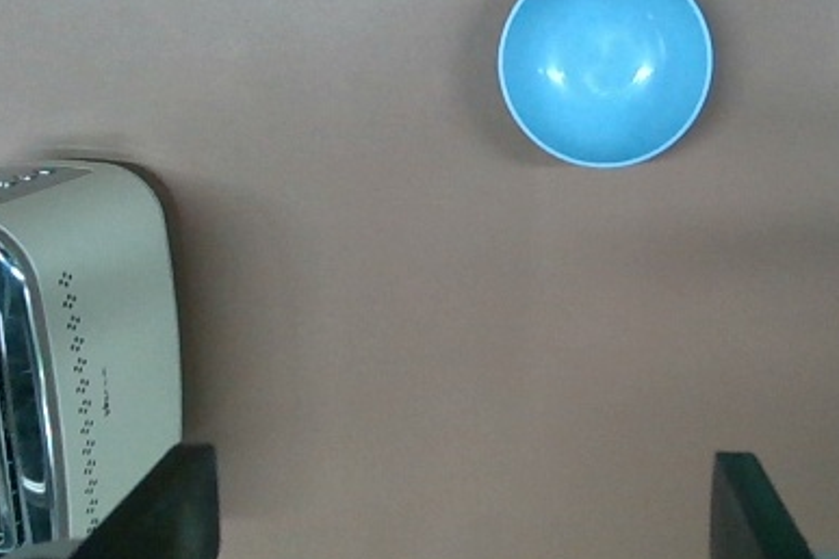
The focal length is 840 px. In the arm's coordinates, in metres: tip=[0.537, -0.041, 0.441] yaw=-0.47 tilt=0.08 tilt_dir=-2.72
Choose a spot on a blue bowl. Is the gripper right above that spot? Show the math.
Blue bowl: at (605, 57)
Where the gripper would land: (536, 172)
Gap right in the image ≈ 0.050 m
Gap up in the image ≈ 0.081 m
Image right, in the arm's axes = (cos(yaw), sin(yaw)) = (cos(-0.47), sin(-0.47)) = (0.892, -0.453)
Image up, in the arm's axes = (-sin(yaw), cos(yaw)) = (0.453, 0.892)
Move = gap right × image right + gap up × image up = 0.050 × (0.892, -0.453) + 0.081 × (0.453, 0.892) = (0.081, 0.050) m
Target = tip + move = (0.537, -0.041) + (0.081, 0.050) = (0.618, 0.009) m
Distance to move = √(0.081² + 0.050²) = 0.095 m
Lined up (within 0.02 m)? 0.095 ≥ 0.02, so no
